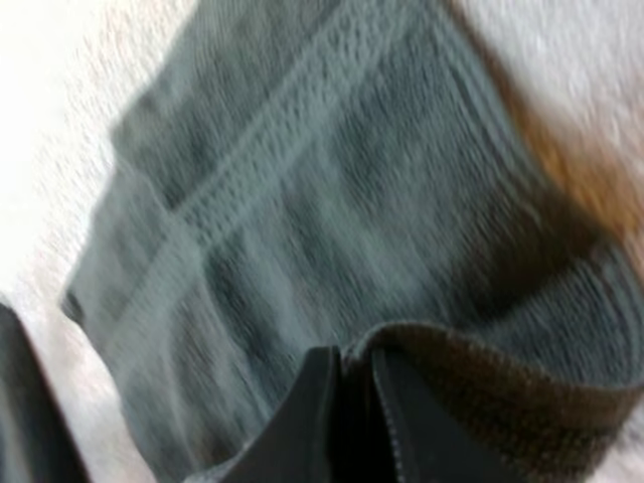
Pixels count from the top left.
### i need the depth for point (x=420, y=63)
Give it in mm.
183mm

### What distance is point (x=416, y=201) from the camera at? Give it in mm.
194mm

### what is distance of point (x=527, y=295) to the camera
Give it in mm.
178mm

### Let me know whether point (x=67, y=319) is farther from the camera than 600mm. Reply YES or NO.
NO

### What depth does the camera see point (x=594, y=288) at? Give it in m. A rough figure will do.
0.17m

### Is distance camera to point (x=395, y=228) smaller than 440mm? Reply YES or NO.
YES

